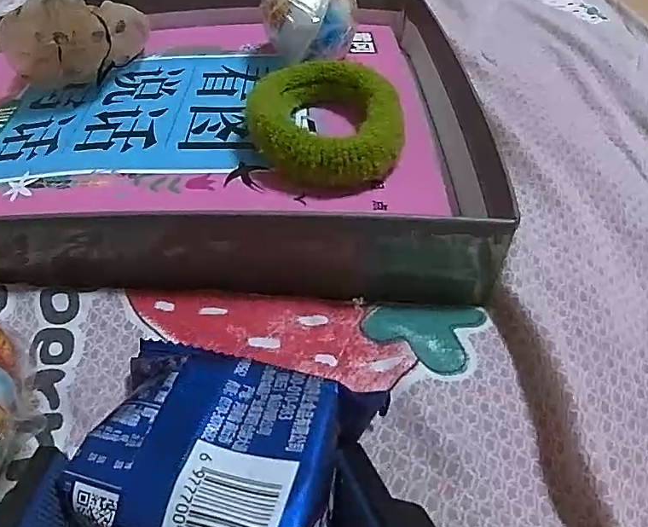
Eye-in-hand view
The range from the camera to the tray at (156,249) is 161 millimetres.
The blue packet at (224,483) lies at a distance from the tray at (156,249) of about 90 millimetres.
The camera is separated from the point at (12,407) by 109 millimetres.
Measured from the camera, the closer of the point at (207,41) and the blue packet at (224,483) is the blue packet at (224,483).
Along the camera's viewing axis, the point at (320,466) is 99 millimetres out.
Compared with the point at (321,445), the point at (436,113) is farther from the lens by 140 millimetres.
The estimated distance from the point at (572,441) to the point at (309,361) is 80 millimetres.
